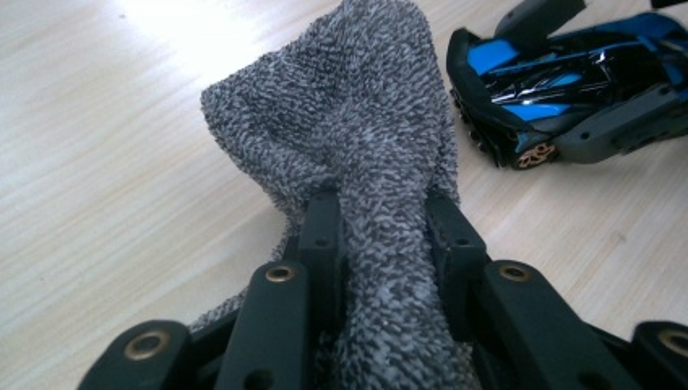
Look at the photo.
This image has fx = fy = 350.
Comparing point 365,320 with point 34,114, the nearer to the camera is point 365,320.
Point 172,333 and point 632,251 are 17.2 centimeters apart.
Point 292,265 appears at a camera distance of 7.3 centimeters.
